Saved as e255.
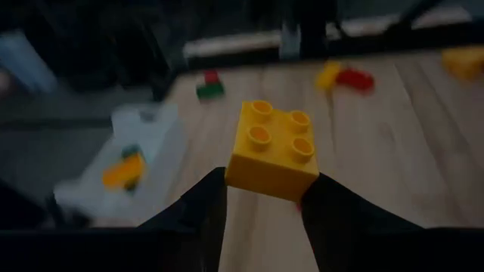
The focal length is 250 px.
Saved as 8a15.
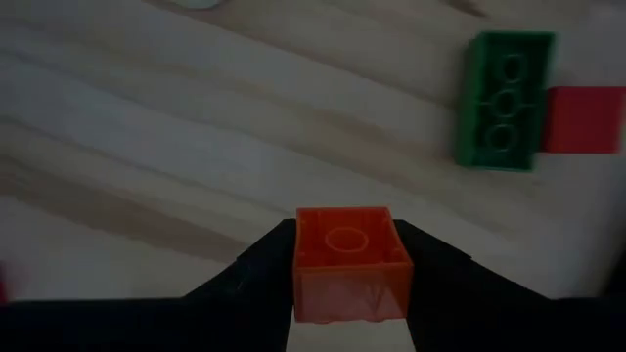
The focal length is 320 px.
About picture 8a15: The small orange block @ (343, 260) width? Maybe 1.2 inches.
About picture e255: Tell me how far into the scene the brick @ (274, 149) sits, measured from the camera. Estimated at 3.4 inches.
